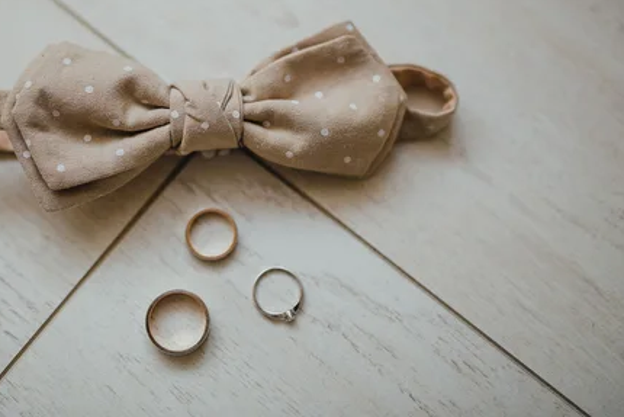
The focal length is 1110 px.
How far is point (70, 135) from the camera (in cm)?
36.1
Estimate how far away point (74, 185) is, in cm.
35.3
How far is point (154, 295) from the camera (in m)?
0.366
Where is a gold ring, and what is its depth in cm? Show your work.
Location: (205, 323)
Edge pixels: (176, 289), (180, 355)
Size in the image = sqrt((180 - 176)^2 + (355 - 289)^2) = 66 px
Actual size: about 2.1 cm
Distance = focal length * actual size / size in the image = 1110 * 2.1 / 66 = 35.3 cm
